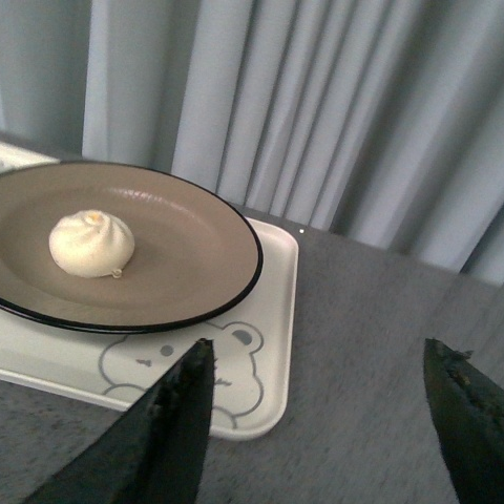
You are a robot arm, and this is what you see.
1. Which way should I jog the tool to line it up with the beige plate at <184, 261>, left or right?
left
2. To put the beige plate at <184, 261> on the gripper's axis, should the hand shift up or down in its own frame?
down
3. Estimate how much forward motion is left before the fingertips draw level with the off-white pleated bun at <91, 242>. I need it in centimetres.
18.5 cm
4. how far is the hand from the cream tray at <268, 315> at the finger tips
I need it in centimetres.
26.7 cm
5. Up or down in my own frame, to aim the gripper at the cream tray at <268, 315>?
down
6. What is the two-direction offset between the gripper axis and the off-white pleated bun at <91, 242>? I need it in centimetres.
14.1 cm left, then 6.9 cm down
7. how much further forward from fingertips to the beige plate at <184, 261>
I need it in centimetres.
24.0 cm
